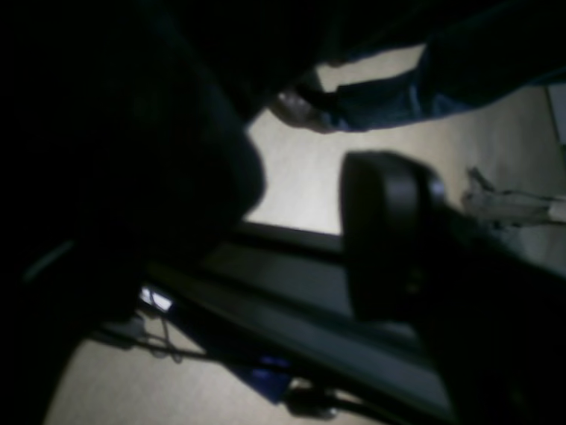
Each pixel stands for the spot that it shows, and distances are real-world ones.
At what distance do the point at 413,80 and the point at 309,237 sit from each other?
843mm

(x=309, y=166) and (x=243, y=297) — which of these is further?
(x=309, y=166)

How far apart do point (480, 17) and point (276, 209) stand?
2.233ft

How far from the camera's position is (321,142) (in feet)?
4.30

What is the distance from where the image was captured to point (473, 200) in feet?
6.92

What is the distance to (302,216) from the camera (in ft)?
4.25

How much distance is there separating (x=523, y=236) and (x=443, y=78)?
1.75 m

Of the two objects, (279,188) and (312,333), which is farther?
(279,188)

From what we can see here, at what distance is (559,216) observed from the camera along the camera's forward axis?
6.234 feet

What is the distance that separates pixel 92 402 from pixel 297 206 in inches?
29.75

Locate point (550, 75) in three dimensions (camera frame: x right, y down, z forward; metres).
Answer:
(0.466, -0.240, 0.730)

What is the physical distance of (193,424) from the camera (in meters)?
1.05

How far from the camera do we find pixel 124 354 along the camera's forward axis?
35.81 inches

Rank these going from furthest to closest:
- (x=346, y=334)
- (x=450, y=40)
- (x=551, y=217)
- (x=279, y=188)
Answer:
1. (x=551, y=217)
2. (x=279, y=188)
3. (x=450, y=40)
4. (x=346, y=334)

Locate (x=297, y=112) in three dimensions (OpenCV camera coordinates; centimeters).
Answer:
(4.0, -28.1, 114.7)

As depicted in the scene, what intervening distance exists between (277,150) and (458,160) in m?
1.20

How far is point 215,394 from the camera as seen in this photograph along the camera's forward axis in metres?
1.09

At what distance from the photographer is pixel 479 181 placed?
211.9cm

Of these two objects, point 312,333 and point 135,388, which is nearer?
point 312,333

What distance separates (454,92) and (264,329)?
83.5 cm

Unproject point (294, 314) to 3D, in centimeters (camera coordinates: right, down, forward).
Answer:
(0.5, 4.7, 18.7)

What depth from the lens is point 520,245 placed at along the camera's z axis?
2.25 meters

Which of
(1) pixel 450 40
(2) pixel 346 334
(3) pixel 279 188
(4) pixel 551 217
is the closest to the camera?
(2) pixel 346 334
